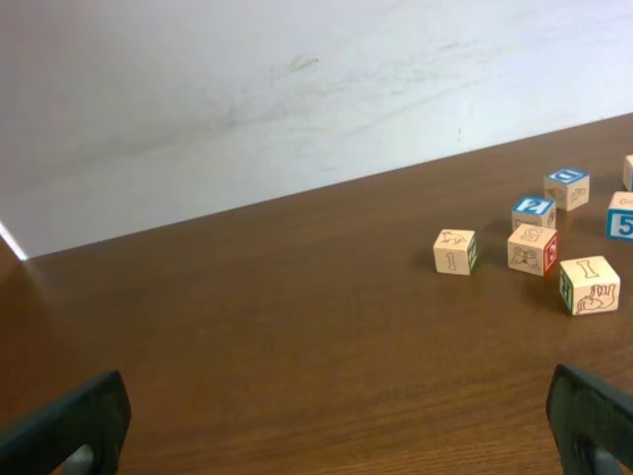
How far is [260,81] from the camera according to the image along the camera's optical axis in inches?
22.09

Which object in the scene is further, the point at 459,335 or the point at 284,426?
the point at 459,335

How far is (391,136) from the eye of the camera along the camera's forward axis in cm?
59.5

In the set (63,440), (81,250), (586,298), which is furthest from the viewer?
(81,250)

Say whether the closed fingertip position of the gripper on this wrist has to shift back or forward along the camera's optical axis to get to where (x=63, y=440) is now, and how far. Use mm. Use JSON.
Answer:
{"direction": "back", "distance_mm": 19}

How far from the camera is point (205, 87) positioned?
0.567 meters

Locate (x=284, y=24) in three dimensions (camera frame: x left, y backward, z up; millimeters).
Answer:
(39, -527, 262)

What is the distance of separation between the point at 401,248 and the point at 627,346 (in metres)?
0.218

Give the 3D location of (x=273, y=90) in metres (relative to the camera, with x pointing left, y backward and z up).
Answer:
(0.056, -0.566, 0.193)

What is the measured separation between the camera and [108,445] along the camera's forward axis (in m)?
0.090

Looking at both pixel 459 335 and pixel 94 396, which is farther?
pixel 459 335

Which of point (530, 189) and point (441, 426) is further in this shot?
point (530, 189)

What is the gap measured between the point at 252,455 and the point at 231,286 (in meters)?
0.213

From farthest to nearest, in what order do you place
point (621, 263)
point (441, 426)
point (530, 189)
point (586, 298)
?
point (530, 189), point (621, 263), point (586, 298), point (441, 426)

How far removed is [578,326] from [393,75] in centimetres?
38.6

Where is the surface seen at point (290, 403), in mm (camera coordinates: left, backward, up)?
(19, -315, -122)

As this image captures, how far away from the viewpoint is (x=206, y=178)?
63.1 centimetres

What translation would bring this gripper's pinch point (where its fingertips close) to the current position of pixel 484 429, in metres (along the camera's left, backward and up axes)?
(-0.098, -0.159, -0.083)

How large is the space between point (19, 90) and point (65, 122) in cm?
6.2

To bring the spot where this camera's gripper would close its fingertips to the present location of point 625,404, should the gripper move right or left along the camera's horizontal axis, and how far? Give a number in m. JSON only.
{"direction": "right", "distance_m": 0.048}

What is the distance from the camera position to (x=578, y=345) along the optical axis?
11.15 inches

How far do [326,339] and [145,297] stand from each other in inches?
9.90

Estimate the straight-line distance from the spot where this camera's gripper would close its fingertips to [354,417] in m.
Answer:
0.214

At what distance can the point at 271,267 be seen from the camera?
1.591ft

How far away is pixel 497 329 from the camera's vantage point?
0.316 m

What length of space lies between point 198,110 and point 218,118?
0.089 feet

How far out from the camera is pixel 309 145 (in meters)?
0.604
